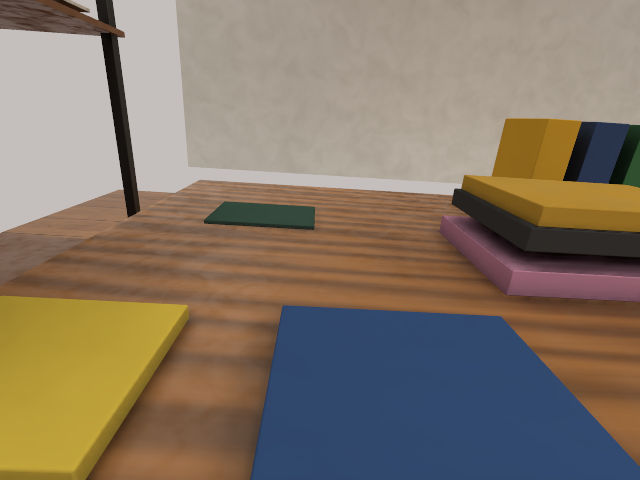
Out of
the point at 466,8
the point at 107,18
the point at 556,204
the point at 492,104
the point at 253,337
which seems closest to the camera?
the point at 253,337

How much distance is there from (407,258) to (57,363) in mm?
421

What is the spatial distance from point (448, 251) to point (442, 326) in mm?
261

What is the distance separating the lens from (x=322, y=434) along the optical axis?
0.634 feet

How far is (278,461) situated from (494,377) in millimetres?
170

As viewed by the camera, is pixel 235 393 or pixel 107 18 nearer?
pixel 235 393

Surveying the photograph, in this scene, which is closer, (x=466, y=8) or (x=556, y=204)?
(x=556, y=204)

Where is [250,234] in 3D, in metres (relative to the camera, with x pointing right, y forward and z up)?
(-0.118, 0.556, 0.009)

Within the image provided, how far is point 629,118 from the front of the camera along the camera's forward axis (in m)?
5.829

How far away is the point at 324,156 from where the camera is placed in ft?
19.754

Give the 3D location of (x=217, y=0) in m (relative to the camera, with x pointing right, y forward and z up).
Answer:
(-1.616, 5.170, 3.776)

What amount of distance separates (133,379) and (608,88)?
7.929m

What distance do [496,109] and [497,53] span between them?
0.878 m

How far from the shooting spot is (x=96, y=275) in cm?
39.1

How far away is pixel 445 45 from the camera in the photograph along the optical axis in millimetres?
5411

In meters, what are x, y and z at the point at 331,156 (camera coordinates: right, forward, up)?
(0.211, 6.022, 1.533)

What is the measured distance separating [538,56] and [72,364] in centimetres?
721.5

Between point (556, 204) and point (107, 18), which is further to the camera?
point (107, 18)

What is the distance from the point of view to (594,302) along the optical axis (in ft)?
1.332

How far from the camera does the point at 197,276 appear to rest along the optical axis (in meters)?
0.404

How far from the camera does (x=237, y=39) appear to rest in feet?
17.582

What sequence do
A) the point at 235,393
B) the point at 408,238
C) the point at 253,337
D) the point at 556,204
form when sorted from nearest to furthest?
the point at 235,393
the point at 253,337
the point at 556,204
the point at 408,238

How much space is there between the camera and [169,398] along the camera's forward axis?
0.232m
